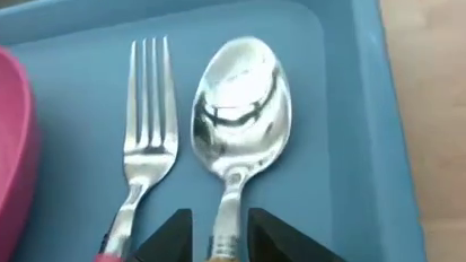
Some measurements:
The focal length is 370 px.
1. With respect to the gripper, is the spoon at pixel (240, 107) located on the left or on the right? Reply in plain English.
To line up with the spoon at pixel (240, 107), the gripper must shift right.
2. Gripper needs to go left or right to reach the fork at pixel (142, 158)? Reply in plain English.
Aligning the TCP with the fork at pixel (142, 158) requires a shift to the left.
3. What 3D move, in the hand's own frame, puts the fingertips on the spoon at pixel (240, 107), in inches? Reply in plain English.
In the gripper frame, the offset from the fingertips to the spoon at pixel (240, 107) is 0.5 inches right, 1.0 inches up and 1.7 inches forward.
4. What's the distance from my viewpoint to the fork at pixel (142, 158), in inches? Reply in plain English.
Looking through the camera, the fork at pixel (142, 158) is about 6.1 inches away.
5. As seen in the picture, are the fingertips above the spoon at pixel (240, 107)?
No.
